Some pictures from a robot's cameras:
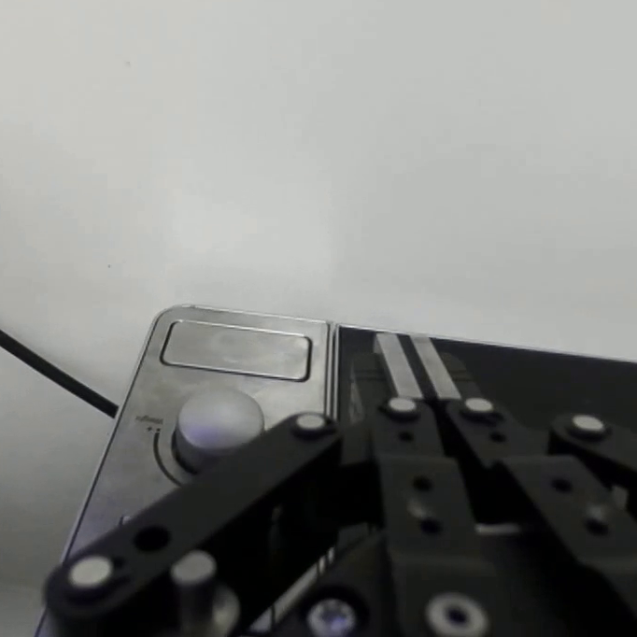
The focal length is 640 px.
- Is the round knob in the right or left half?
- left
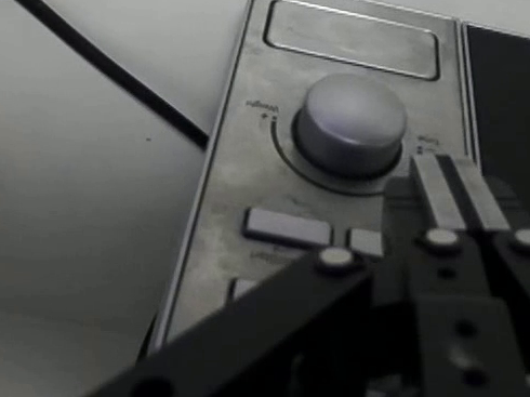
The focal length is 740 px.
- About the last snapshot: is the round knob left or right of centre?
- right
